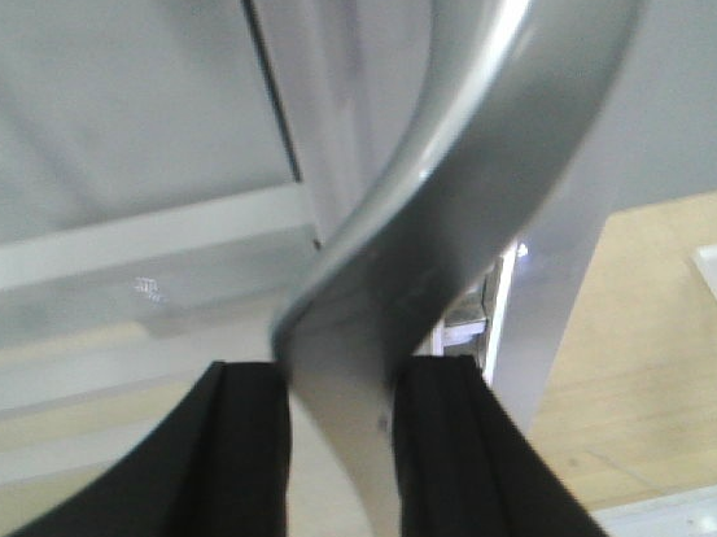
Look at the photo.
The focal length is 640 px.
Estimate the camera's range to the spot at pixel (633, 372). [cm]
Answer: 113.0 cm.
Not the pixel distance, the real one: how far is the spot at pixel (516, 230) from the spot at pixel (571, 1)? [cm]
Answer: About 3.1 cm.
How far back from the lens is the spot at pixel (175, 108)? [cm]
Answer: 21.1 cm, roughly.
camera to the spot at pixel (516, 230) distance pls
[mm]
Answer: Roughly 91 mm.
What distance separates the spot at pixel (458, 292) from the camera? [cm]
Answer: 9.9 cm, roughly.
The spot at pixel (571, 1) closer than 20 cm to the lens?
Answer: Yes.
